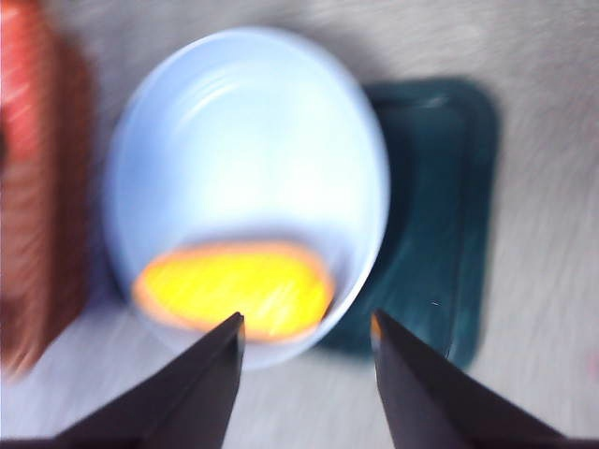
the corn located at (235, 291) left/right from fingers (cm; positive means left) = 4
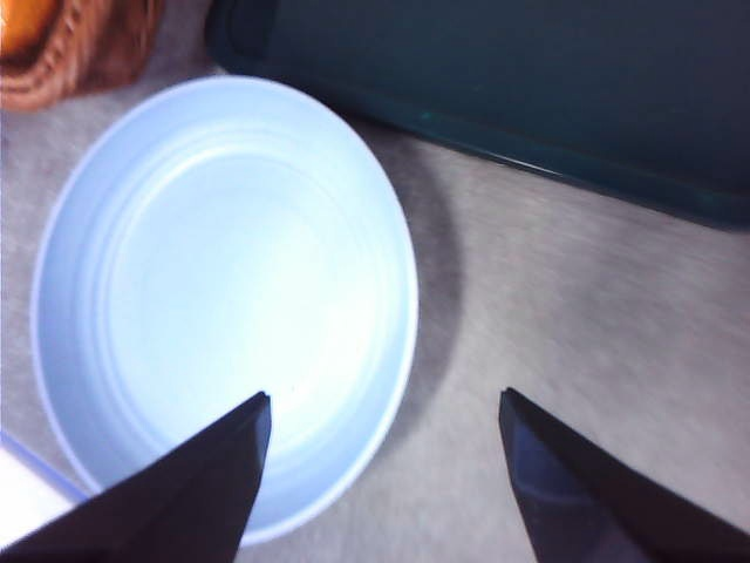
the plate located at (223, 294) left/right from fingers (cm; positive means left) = 8
